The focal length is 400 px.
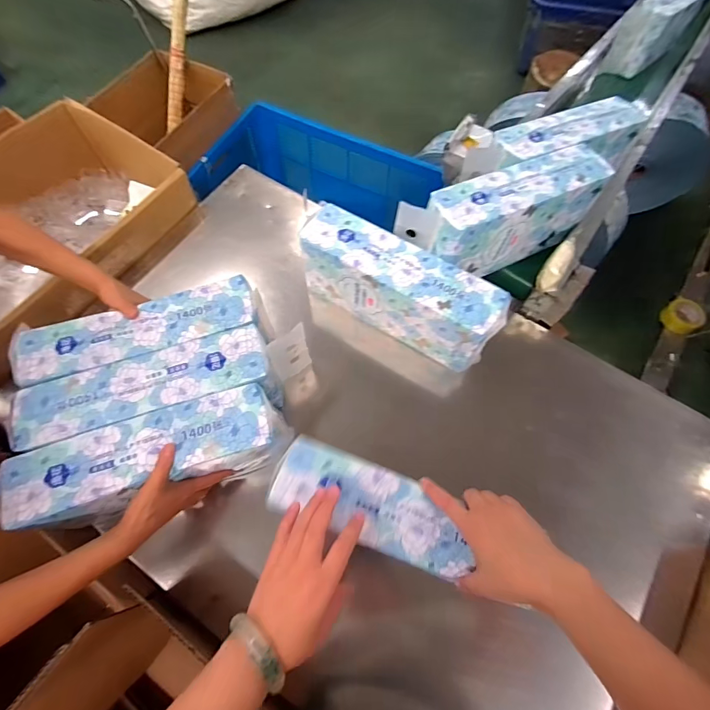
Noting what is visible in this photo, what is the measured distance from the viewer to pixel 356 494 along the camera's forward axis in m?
0.500

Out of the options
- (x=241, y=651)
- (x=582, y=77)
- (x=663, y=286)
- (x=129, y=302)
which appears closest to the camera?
(x=241, y=651)

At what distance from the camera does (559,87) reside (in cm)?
108.6

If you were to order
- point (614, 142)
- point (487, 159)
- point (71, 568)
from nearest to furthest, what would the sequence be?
point (71, 568) → point (487, 159) → point (614, 142)

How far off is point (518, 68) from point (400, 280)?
2.373 metres

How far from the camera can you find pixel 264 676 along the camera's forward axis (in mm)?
364

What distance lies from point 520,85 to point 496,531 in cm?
260.0

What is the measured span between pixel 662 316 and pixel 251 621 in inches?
68.21

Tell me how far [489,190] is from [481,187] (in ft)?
0.043

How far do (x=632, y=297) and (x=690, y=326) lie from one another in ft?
1.015

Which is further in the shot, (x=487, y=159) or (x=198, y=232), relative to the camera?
(x=198, y=232)

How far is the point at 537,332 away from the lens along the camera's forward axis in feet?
2.610

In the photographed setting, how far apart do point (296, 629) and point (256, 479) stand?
0.339 meters

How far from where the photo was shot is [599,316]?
1.858 metres

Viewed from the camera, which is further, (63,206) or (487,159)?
(63,206)

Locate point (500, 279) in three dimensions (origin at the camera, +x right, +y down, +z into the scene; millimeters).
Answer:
(285, -149, 793)

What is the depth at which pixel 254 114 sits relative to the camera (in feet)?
4.902

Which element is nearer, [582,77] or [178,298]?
[178,298]

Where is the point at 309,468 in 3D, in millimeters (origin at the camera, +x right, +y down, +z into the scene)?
(-58, 145, 514)

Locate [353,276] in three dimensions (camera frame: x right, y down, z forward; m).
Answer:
(-0.002, -0.129, 0.656)

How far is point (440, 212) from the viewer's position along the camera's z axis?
0.600m

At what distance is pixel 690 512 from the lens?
65.5cm

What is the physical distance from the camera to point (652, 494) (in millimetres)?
668
